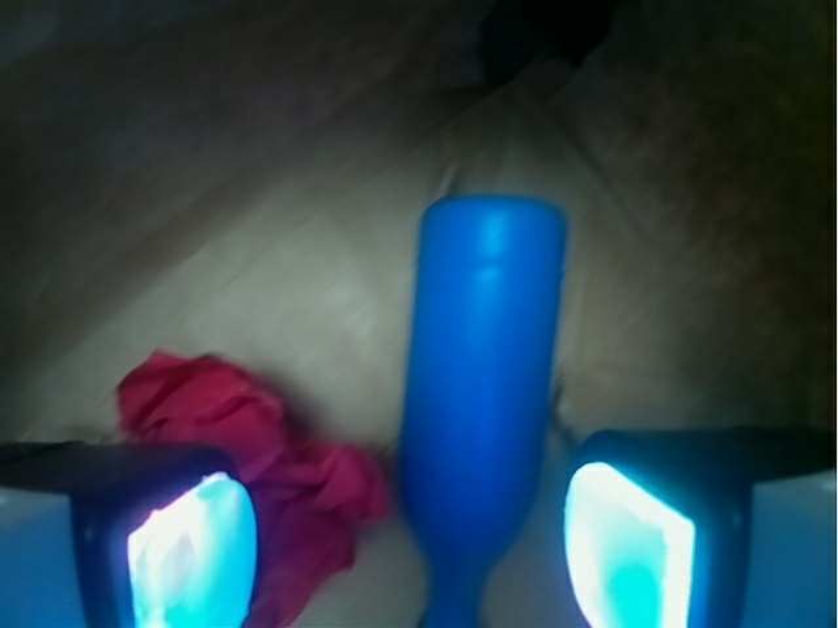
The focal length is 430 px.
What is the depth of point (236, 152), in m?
0.11
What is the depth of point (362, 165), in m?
0.12
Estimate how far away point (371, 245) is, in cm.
11.6
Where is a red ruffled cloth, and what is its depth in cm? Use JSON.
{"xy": [316, 489], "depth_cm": 8.8}
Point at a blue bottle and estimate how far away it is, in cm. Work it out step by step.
Location: (490, 249)
Edges: (405, 405), (547, 420)
Span in the image = √((547 - 405)² + (420 - 405)²) = 143 px
Real span ≈ 3.1 cm
Depth = focal length × real span / span in the image = 430 × 3.1 / 143 = 9.3 cm
